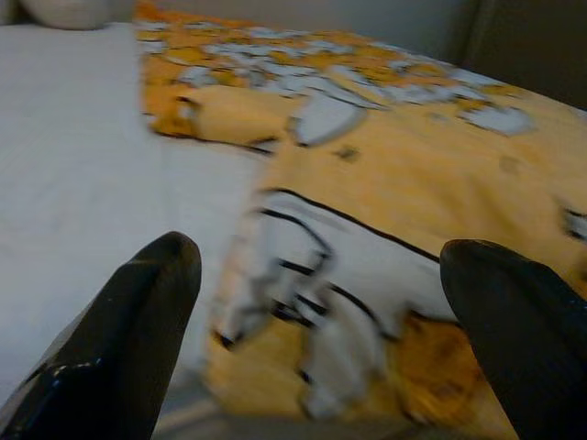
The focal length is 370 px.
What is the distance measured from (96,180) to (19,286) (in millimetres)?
141

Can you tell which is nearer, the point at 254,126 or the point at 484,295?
the point at 484,295

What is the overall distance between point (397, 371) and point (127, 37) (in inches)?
36.22

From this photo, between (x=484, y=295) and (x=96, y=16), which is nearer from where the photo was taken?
(x=484, y=295)

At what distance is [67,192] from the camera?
35.9cm

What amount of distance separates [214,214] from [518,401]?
312 mm

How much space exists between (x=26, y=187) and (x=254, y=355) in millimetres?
278

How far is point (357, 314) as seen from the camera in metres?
0.31

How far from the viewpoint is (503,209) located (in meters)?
0.36

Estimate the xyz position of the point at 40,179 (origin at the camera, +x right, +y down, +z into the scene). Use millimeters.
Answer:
(-255, -40, 370)

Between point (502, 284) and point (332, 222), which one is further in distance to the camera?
point (332, 222)

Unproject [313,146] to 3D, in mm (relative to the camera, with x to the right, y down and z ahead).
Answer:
(20, -76, 387)

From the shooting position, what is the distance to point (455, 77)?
839 mm

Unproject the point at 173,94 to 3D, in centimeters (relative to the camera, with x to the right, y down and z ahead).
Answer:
(-17.9, -18.5, 55.0)

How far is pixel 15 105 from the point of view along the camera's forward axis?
0.50m

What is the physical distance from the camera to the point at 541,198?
38.1 cm

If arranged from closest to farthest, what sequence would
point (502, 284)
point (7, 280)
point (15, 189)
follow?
point (502, 284) < point (7, 280) < point (15, 189)

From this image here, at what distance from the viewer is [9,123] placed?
457 millimetres

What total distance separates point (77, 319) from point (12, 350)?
0.802ft

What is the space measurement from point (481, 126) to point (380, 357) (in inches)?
16.62

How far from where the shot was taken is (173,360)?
8.5 centimetres

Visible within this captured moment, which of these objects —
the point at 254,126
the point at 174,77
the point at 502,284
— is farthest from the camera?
the point at 174,77

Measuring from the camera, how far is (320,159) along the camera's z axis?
1.241 feet
